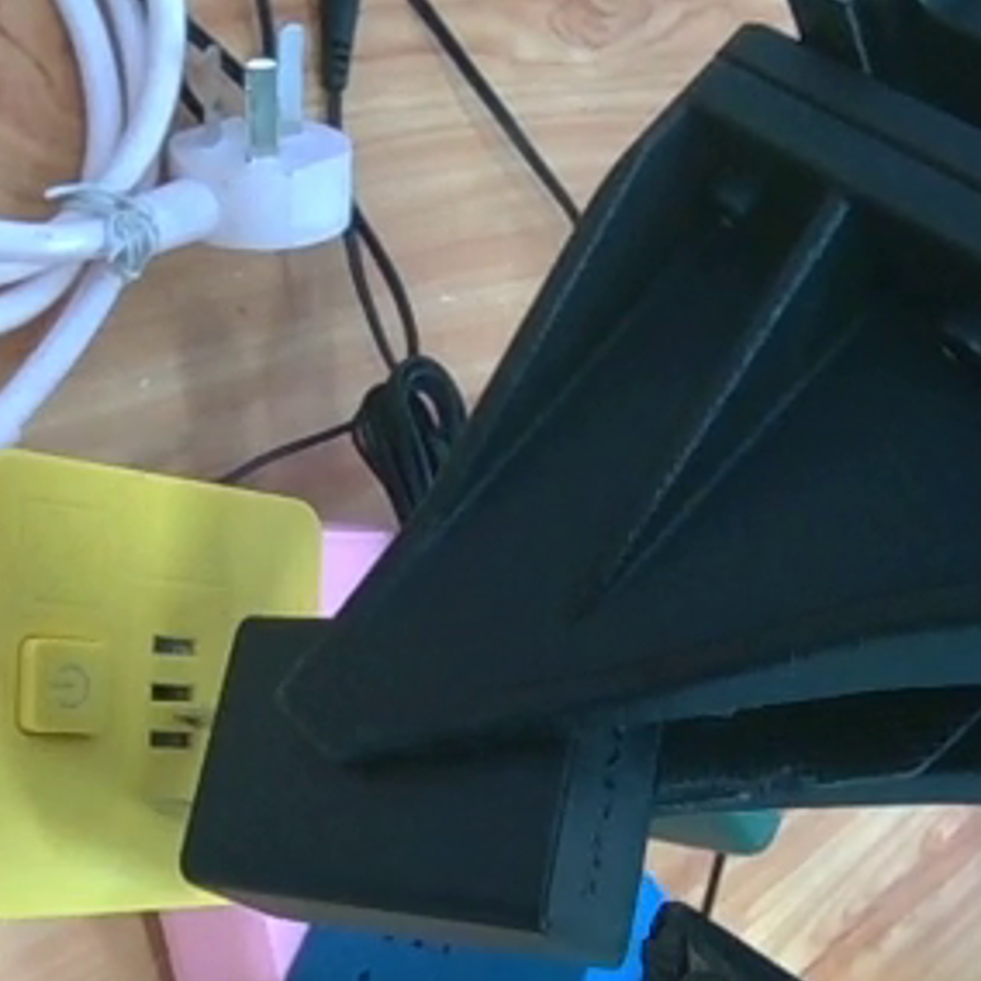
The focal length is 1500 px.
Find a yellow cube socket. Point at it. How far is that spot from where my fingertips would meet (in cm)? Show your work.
Where the fingertips would meet: at (303, 905), depth ≈ 14.9 cm
Yellow cube socket: at (63, 575), depth ≈ 19.0 cm
Forward = object depth - fingertip depth = 19.0 - 14.9 = 4.1 cm
Right of the fingertips ≈ -3.1 cm
Down from the fingertips ≈ -3.7 cm
Distance = sqrt(forward^2 + right^2 + down^2) = sqrt(4.1^2 + (-3.1)^2 + (-3.7)^2) = 6.3 cm
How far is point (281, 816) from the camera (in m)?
0.172
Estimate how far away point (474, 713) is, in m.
0.156
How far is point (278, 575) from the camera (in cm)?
21.5
